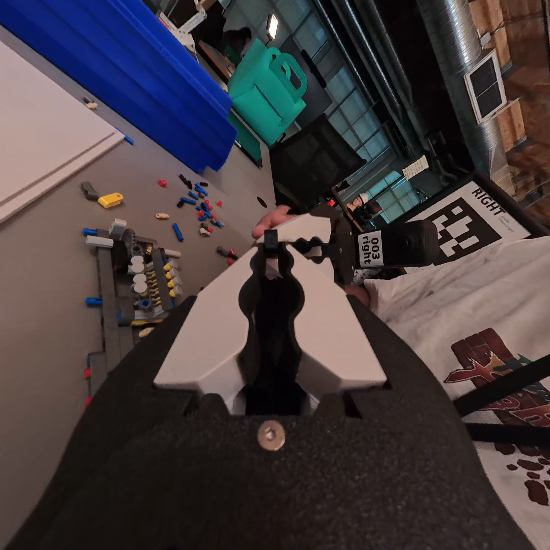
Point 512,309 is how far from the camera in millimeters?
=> Approximately 282mm
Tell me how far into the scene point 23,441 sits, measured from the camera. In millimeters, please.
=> Approximately 107mm
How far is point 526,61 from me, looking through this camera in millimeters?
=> Approximately 2843mm
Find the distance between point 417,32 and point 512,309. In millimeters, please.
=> Approximately 5255mm
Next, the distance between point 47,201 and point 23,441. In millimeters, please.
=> Approximately 164mm
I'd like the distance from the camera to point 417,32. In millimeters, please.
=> Approximately 3492mm
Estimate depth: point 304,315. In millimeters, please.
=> Approximately 87mm
